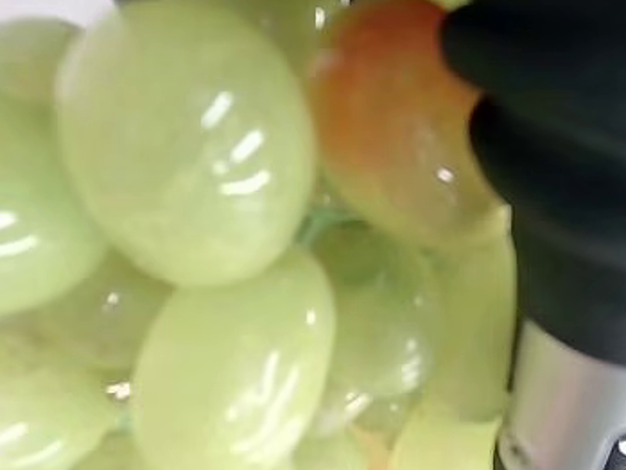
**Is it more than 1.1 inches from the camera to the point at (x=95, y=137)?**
yep

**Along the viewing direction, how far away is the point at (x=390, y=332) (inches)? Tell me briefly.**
The point at (x=390, y=332) sits 3.3 inches from the camera.

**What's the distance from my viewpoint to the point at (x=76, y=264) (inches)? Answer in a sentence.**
Along the camera's viewing axis, the point at (x=76, y=264) is 2.8 inches out.

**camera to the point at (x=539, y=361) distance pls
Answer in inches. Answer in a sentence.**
The distance between the lens and the point at (x=539, y=361) is 2.7 inches.

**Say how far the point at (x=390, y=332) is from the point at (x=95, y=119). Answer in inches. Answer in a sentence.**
The direct distance between the point at (x=390, y=332) and the point at (x=95, y=119) works out to 1.9 inches.

